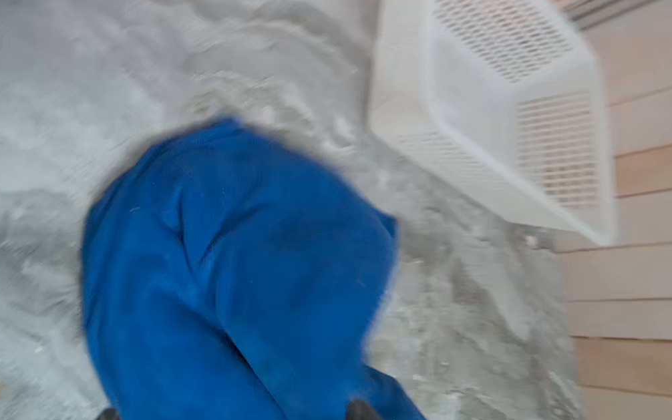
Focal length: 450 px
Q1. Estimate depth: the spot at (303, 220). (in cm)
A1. About 34.6 centimetres

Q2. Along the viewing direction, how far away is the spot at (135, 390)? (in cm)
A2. About 27.7 centimetres

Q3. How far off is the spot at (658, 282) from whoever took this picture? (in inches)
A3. About 29.1 inches

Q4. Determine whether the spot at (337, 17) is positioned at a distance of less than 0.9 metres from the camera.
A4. Yes

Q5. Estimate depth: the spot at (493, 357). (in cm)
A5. About 59.6 centimetres

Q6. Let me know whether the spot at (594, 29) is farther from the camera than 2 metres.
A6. No

